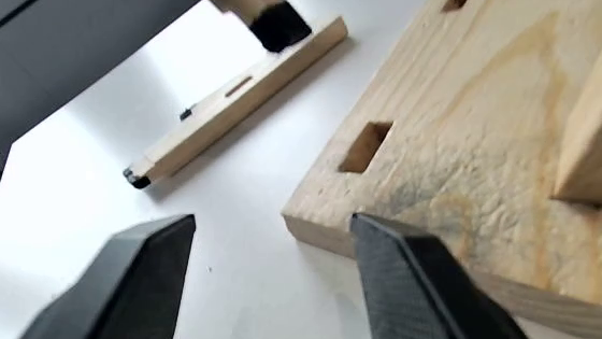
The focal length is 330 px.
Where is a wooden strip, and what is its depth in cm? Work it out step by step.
Pixel: (213, 116)
Endpoints: (131, 181), (340, 17)
Span in pixels = √((340 - 131)² + (181 - 17)²) = 266 px
Physical span ≈ 23.8 cm
Distance = focal length × physical span / span in pixels = 330 × 23.8 / 266 = 29.5 cm
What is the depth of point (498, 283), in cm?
10.2
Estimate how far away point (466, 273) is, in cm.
6.3
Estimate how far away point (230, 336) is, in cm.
16.0
